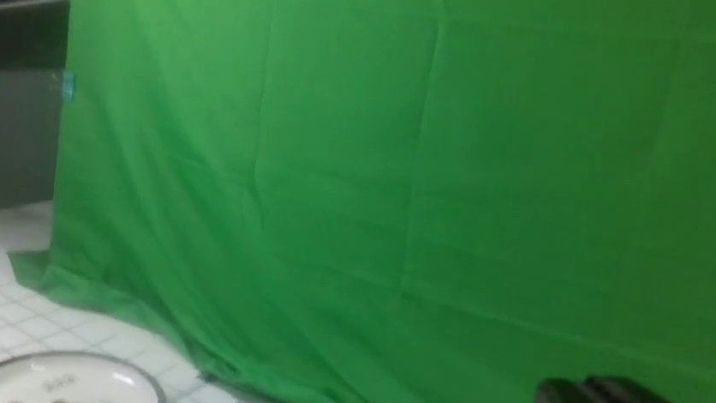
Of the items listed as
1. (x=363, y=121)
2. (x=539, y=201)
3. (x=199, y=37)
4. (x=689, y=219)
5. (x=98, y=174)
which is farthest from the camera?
(x=98, y=174)

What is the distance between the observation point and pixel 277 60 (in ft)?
2.631

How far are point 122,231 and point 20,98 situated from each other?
54.6 centimetres

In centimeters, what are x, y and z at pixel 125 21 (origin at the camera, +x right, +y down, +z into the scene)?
(-27.3, -21.1, 90.6)

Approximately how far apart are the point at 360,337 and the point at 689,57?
390 millimetres

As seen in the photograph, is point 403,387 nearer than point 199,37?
Yes

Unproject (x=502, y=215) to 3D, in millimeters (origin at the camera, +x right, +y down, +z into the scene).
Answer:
(128, 13, 704)

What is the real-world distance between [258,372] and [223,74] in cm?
32.6

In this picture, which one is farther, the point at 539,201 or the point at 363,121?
the point at 363,121

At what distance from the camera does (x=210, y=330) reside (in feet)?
2.885

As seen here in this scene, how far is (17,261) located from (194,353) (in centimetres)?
33.3

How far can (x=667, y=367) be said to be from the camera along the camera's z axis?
652 millimetres

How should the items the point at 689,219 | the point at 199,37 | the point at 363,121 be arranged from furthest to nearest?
the point at 199,37
the point at 363,121
the point at 689,219

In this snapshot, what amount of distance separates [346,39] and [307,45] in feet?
0.146

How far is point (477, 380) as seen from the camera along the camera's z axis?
2.403 feet

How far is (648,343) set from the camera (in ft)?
2.155

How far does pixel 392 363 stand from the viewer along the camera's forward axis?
2.537ft

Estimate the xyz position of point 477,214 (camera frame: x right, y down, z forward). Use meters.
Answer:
(0.108, 0.012, 0.716)

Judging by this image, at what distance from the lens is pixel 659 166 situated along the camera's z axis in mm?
638

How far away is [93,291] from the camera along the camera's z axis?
93.8 cm

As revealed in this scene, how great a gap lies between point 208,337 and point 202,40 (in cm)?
33.3

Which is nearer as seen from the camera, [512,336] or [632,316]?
[632,316]

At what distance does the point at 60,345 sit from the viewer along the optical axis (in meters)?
0.842
